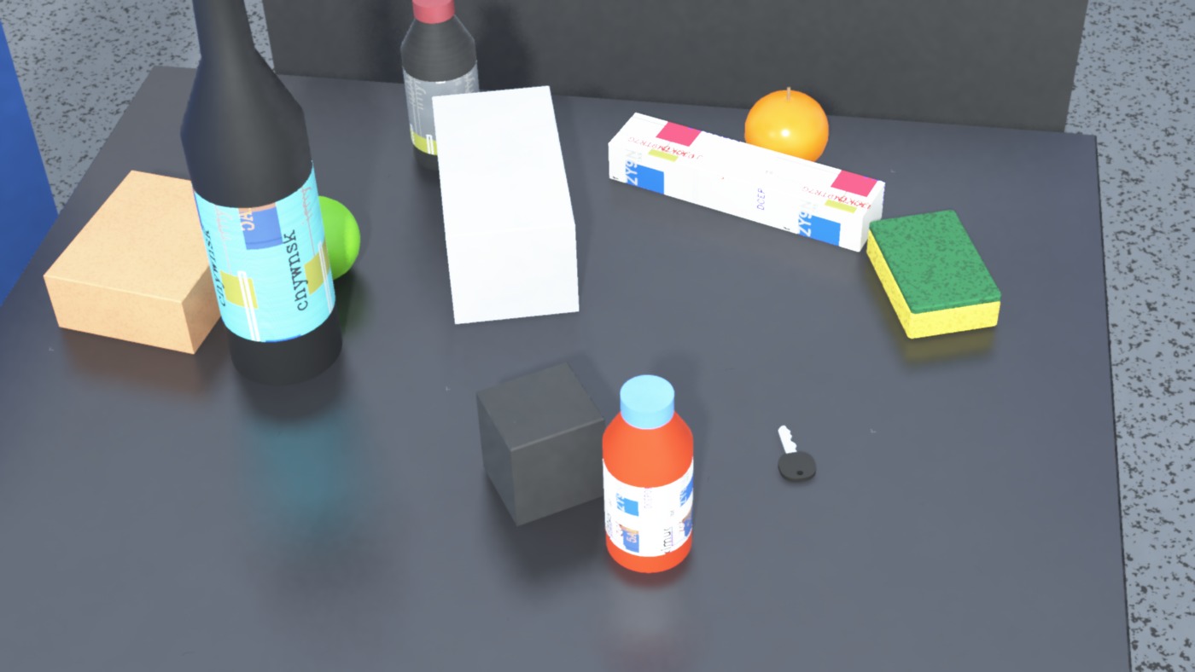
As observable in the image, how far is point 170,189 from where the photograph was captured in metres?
1.259

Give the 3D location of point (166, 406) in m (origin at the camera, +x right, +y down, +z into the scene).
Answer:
(-0.285, 0.047, 1.162)

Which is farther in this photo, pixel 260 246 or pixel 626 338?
pixel 626 338

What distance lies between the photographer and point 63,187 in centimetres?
234.8

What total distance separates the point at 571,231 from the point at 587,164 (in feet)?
0.613

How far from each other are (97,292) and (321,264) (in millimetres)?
167

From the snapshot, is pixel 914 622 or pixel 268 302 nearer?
pixel 914 622

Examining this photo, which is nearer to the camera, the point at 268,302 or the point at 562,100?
the point at 268,302

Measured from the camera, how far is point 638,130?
4.332 feet

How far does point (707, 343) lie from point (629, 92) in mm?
601

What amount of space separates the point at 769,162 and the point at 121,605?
0.557 metres

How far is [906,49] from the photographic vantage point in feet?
5.422

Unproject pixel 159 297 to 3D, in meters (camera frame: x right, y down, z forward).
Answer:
(-0.292, -0.026, 1.171)

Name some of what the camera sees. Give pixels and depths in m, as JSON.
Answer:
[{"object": "bottle", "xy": [434, 70], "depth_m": 1.285}]

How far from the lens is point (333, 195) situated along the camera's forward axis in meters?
1.327

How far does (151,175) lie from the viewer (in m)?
1.272

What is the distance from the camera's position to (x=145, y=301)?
3.862 feet

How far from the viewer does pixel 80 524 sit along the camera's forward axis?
3.563 ft
